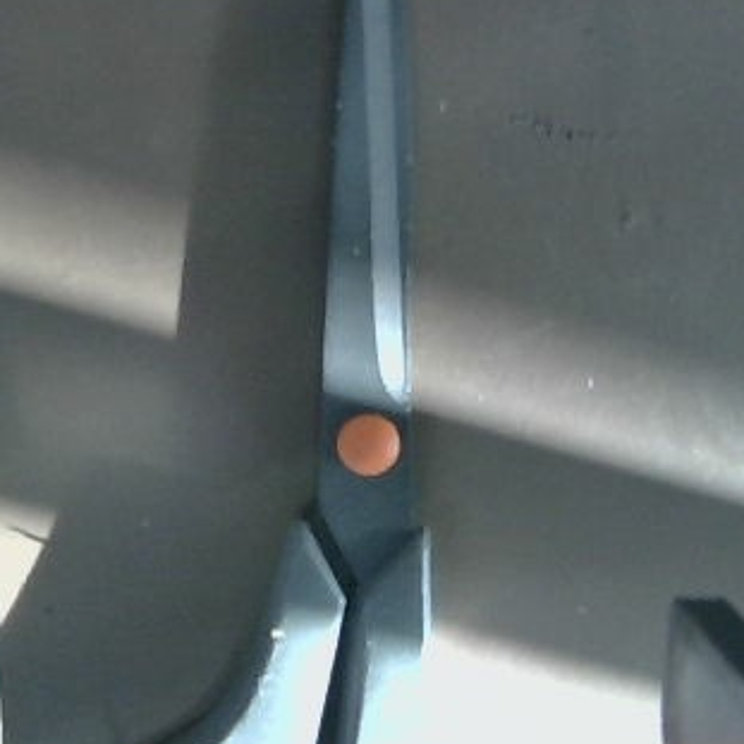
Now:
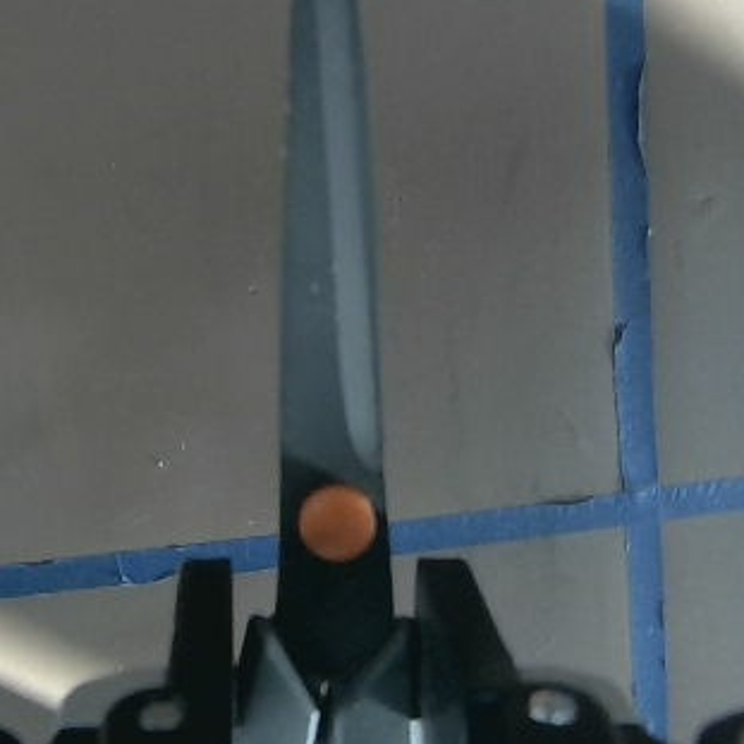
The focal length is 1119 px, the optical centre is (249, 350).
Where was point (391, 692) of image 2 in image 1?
moved
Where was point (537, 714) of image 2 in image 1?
on the gripper
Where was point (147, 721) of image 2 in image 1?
on the gripper
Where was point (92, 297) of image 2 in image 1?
out of view
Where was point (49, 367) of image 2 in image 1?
out of view
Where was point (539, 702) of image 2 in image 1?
on the gripper
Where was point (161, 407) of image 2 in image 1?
out of view
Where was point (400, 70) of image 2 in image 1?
out of view
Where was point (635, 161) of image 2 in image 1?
out of view
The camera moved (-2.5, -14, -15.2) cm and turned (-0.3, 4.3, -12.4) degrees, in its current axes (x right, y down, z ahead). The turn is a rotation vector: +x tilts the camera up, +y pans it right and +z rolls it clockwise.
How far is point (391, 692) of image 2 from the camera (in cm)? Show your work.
In image 1: it moved, so can't triangulate
Depth by eye ~ 14.5 cm
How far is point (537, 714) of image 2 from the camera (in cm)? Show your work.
In image 1: it moves with the camera, so can't triangulate
Depth by eye ~ 11.0 cm
